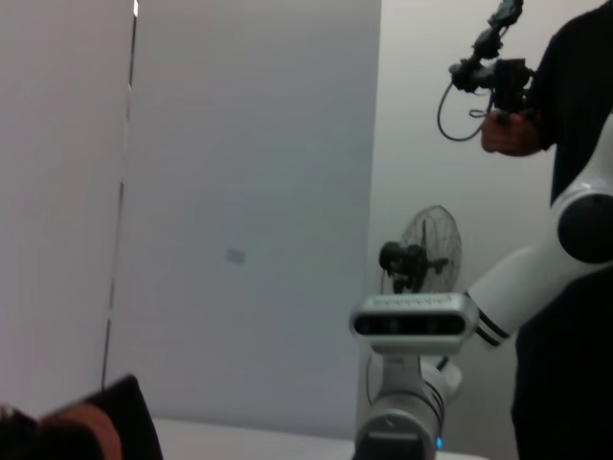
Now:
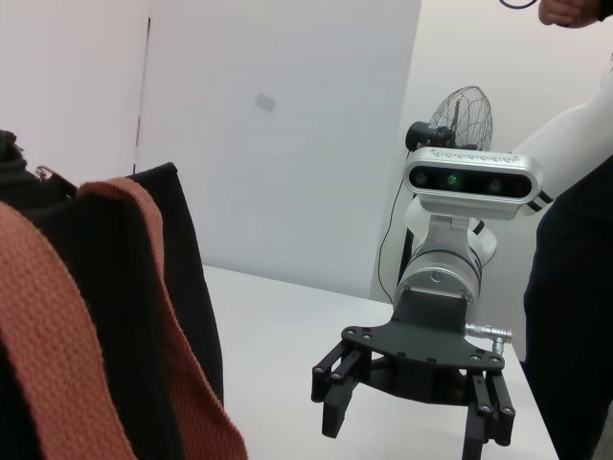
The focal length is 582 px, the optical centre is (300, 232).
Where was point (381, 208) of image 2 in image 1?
[357, 343]
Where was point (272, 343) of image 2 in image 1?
out of view
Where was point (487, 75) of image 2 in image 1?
[448, 194]
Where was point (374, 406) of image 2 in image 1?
out of view
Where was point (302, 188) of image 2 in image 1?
[277, 329]
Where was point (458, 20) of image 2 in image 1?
[414, 147]
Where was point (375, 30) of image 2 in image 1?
[334, 177]
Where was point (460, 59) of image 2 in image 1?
[421, 182]
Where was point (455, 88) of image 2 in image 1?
[421, 209]
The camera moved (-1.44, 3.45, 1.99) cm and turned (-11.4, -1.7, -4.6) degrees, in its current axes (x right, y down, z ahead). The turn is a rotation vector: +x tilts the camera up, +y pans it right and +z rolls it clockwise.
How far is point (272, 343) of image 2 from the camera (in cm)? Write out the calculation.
Match in image 1: out of view, so can't triangulate
Depth ~ 63.9 cm
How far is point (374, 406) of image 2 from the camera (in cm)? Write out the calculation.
Match in image 1: out of view, so can't triangulate
Depth ~ 52.7 cm
